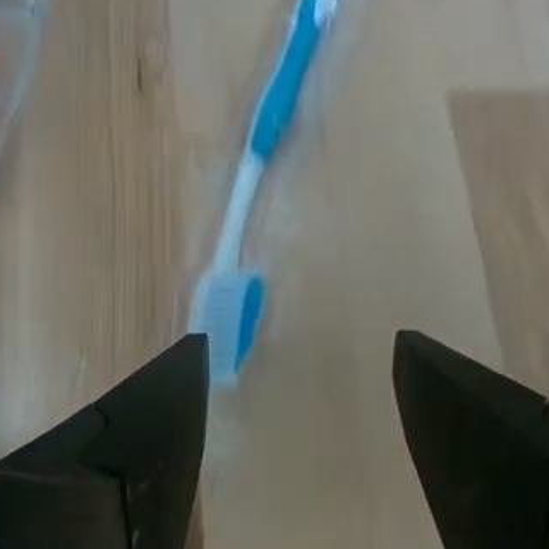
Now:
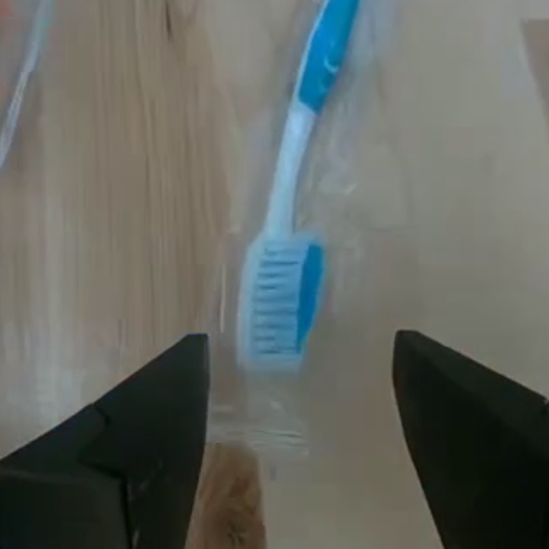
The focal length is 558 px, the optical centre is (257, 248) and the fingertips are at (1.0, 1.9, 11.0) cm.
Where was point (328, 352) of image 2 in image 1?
[265, 374]
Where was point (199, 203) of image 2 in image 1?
[158, 239]
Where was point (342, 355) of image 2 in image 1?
[277, 377]
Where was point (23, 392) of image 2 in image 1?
out of view
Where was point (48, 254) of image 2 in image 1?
[21, 280]
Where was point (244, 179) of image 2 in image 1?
[199, 218]
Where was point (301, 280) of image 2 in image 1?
[242, 311]
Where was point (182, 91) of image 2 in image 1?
[148, 139]
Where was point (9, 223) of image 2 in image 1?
out of view
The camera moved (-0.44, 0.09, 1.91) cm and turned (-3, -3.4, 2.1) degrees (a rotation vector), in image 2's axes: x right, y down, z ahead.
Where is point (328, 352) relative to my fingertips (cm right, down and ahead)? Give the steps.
Match in image 1: (265, 374)
Lens distortion: small
Without the rotation = (265, 374) rotated by (3, 3.4, -2.1) degrees = (302, 343)
Shift in x = 302 - 328 = -26 px
Pixels from centre = 302 - 257 = 45 px
Depth = (focal length * move right - pixels from centre * move ahead) / shift = (558 * (-0.44) - 45 * 1.91) / (-26) = (-245.52 - 85.95) / (-26) = -331.47 / (-26) = 12.7 cm
Right of the camera = (x - centre x) * depth / focal length = (328 - 257) * 12.7 / 558 = 1.6 cm
Down from the camera = (y - centre y) * depth / focal length = (352 - 248) * 12.7 / 558 = 2.4 cm
Offset = (right, down, depth) - fingertips = (1.6, 2.4, 12.7) - (1.0, 1.9, 11.0) = (0.6, 0.5, 1.7) cm
Between the fingers? no
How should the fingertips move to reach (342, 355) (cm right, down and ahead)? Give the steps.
Match in image 1: (277, 377)
Lens distortion: small
Without the rotation = (277, 377) rotated by (3, 3.4, -2.1) degrees = (314, 346)
Shift in x = 314 - 342 = -28 px
Pixels from centre = 314 - 257 = 57 px
Depth = (focal length * move right - pixels from centre * move ahead) / shift = (558 * (-0.44) - 57 * 1.91) / (-28) = (-245.52 - 108.87) / (-28) = -354.39 / (-28) = 12.7 cm
Right of the camera = (x - centre x) * depth / focal length = (342 - 257) * 12.7 / 558 = 1.9 cm
Down from the camera = (y - centre y) * depth / focal length = (355 - 248) * 12.7 / 558 = 2.4 cm
Offset = (right, down, depth) - fingertips = (1.9, 2.4, 12.7) - (1.0, 1.9, 11.0) = (0.9, 0.5, 1.7) cm
Between the fingers? maybe
